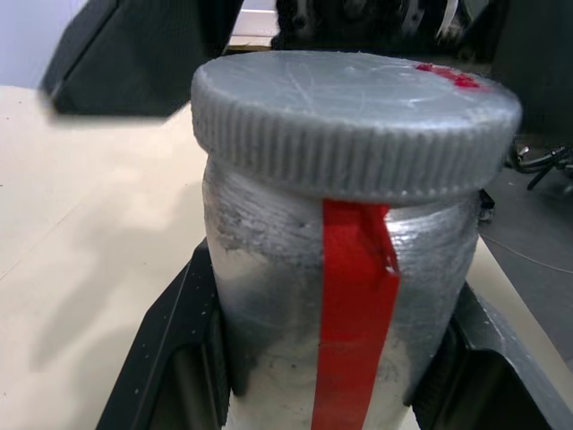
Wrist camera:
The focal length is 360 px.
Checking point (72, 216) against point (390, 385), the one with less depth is point (390, 385).
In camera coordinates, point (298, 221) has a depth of 5 centimetres.
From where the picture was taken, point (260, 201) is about 5 centimetres away.
